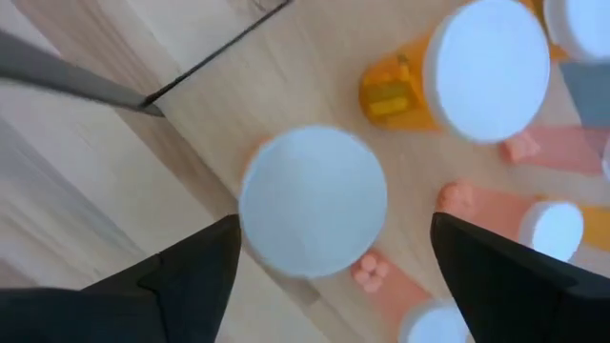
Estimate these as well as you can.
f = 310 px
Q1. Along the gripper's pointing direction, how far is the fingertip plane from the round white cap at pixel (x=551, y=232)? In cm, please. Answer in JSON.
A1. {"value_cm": 0.8}

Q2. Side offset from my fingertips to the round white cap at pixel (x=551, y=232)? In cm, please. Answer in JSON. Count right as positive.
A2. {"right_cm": 8.5}

